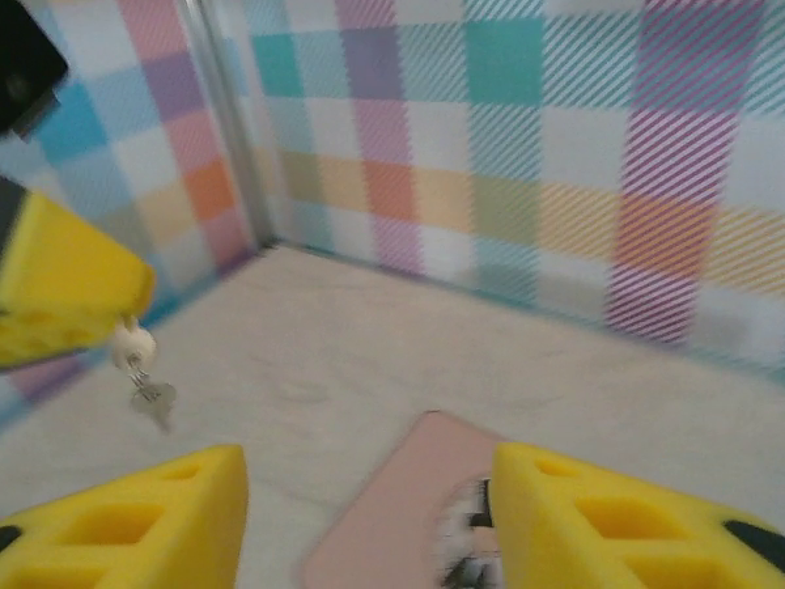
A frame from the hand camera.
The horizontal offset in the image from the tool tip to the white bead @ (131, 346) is 70 mm to the left.
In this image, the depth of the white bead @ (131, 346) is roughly 152 mm.
